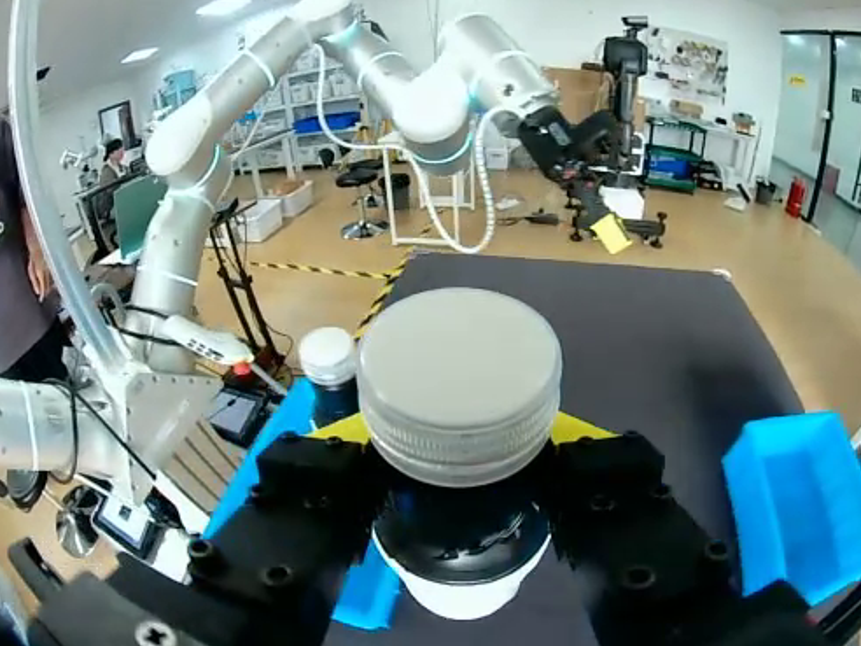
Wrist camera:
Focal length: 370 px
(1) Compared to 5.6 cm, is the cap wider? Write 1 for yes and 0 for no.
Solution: 0
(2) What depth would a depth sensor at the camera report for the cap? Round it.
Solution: 7 cm
